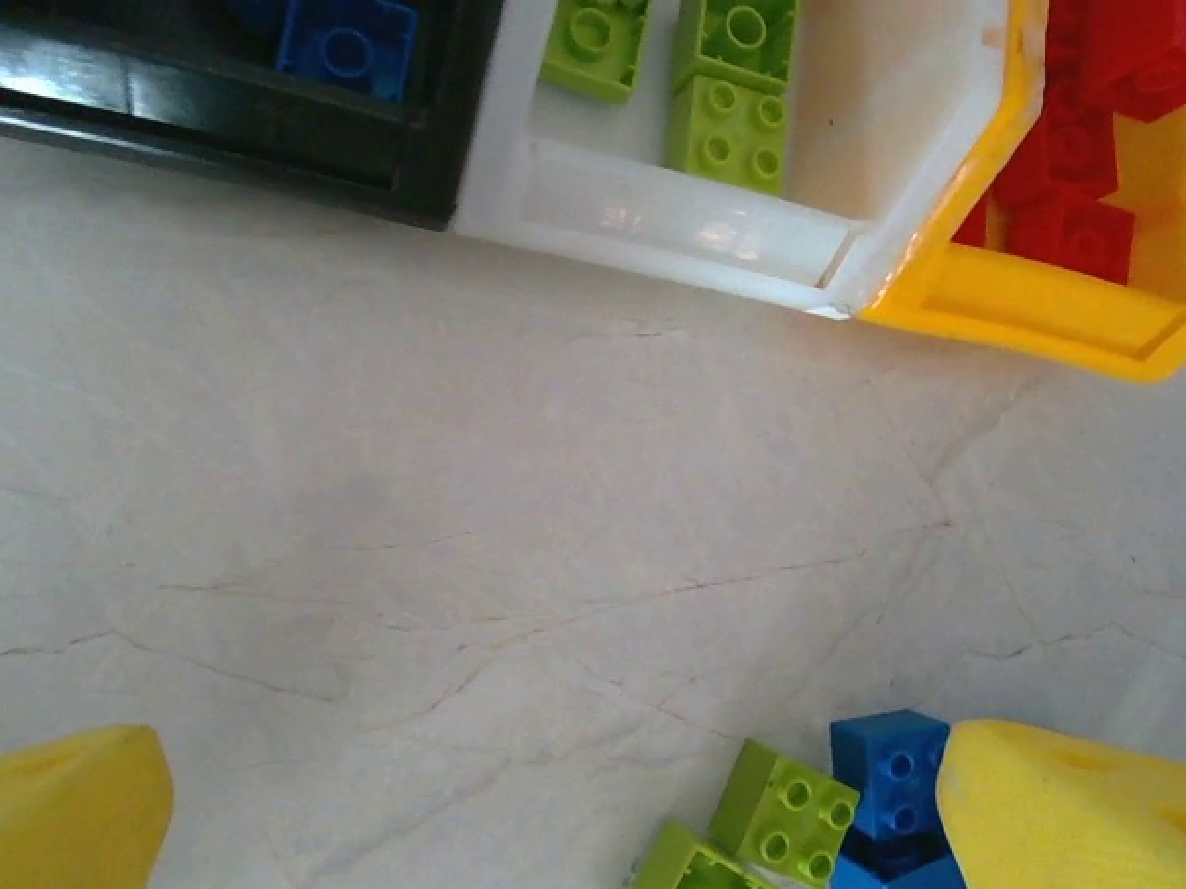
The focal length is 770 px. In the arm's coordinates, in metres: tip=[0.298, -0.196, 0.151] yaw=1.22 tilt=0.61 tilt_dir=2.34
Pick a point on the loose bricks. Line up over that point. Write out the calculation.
Loose bricks: pixel (788, 809)
Where the gripper would land: (413, 639)
Gap right in the picture ≈ 0.106 m
Gap up in the picture ≈ -0.052 m
Picture right, in the arm's axes = (cos(yaw), sin(yaw)) = (cos(1.22), sin(1.22)) = (0.344, 0.939)
Picture up, in the arm's axes = (-sin(yaw), cos(yaw)) = (-0.939, 0.344)
Move = gap right × picture right + gap up × picture up = 0.106 × (0.344, 0.939) + (-0.052) × (-0.939, 0.344) = (0.085, 0.082) m
Target = tip + move = (0.298, -0.196) + (0.085, 0.082) = (0.383, -0.114) m
Length of the move = √(0.085² + 0.082²) = 0.118 m
Already lined up (within 0.02 m)? 0.118 ≥ 0.02, so no
